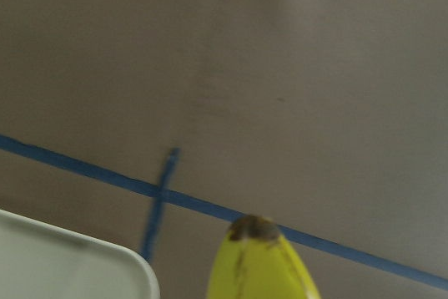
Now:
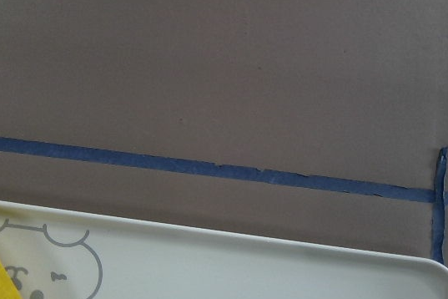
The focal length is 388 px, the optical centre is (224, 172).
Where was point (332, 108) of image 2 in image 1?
[72, 86]
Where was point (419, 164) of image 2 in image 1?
[147, 158]
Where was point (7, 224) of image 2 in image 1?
out of view
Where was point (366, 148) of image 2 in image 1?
[98, 132]
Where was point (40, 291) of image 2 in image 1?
out of view
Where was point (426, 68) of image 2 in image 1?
[179, 72]
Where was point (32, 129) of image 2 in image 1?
out of view
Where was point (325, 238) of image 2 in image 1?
[29, 211]
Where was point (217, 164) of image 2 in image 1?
out of view
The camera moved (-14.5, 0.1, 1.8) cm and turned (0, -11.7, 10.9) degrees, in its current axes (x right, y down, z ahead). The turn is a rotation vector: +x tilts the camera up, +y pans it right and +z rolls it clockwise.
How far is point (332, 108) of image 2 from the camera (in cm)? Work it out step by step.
Match in image 1: (72, 86)
Lens distortion: small
Corrected for the turn = (72, 86) rotated by (0, 11.7, -10.9) degrees = (145, 112)
Disparity in x = 145 - 332 = -187 px
Pixels from centre = 145 - 224 = -79 px
Depth = (focal length × move right - pixels from centre × move ahead) / disparity = (388 × (-14.5) - (-79) × 1.8) / (-187) = (-5626 - (-142.2)) / (-187) = -5483.8 / (-187) = 29.3 cm
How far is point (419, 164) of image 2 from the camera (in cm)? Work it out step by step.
Match in image 1: (147, 158)
Lens distortion: small
Corrected for the turn = (147, 158) rotated by (0, 11.7, -10.9) degrees = (226, 165)
Disparity in x = 226 - 419 = -193 px
Pixels from centre = 226 - 224 = 2 px
Depth = (focal length × move right - pixels from centre × move ahead) / disparity = (388 × (-14.5) - 2 × 1.8) / (-193) = (-5626 - 3.6) / (-193) = -5629.6 / (-193) = 29.2 cm
